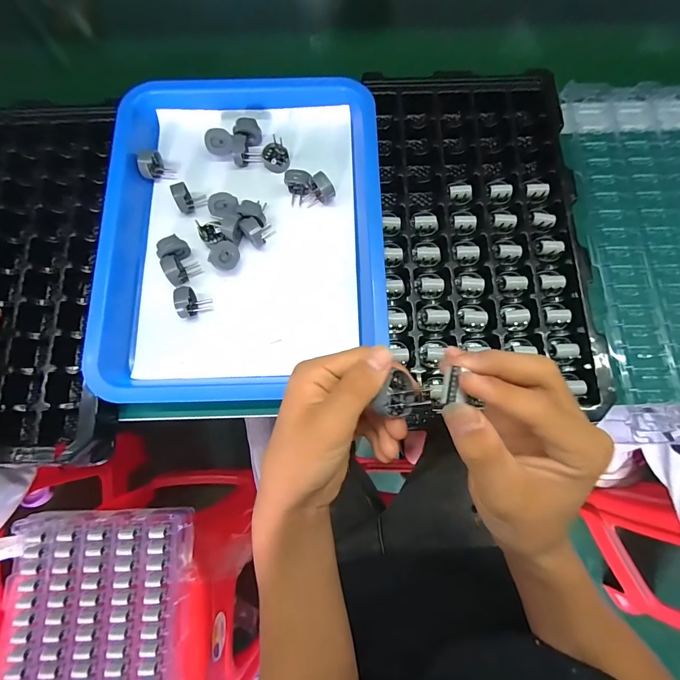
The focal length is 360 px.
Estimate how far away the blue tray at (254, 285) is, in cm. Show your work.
Endpoints: (230, 79), (230, 402)
Real span ≈ 32.9 cm
Apparent span = 402 - 79 = 323 px
Distance = focal length * real span / apparent span = 360 * 32.9 / 323 = 36.7 cm
